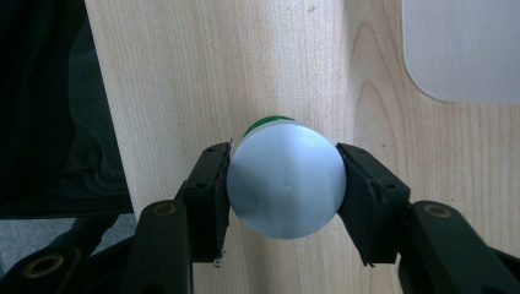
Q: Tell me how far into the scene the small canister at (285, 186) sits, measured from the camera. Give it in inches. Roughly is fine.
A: 3 inches.
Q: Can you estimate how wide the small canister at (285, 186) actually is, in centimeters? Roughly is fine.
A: 4 centimeters.
